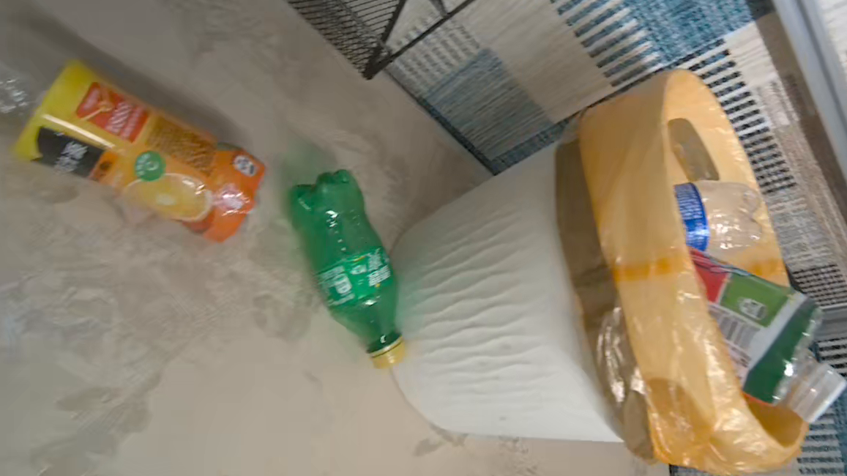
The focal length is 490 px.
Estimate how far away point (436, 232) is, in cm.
44.3
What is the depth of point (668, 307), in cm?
26.1
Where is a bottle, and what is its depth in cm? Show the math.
Position in the image: (343, 247)
Opposite edges: (315, 181), (393, 365)
Size in the image = √((393 - 315)² + (365 - 181)²) = 200 px
Physical size ≈ 15.5 cm
Distance = focal length × physical size / size in the image = 490 × 15.5 / 200 = 38.0 cm
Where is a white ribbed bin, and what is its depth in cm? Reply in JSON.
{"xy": [495, 373], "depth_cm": 37.3}
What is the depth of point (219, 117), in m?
0.401
